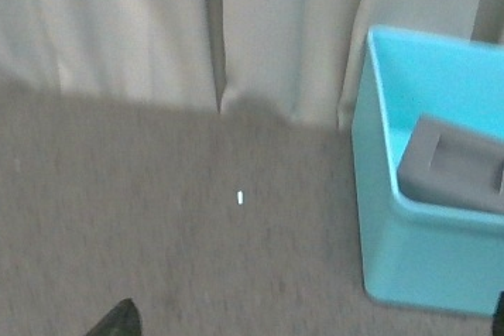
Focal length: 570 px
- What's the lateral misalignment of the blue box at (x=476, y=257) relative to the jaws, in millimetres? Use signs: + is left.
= -131
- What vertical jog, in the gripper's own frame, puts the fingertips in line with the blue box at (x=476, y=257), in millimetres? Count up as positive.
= -135
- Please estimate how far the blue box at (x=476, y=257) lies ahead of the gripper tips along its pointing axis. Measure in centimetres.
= 21.5
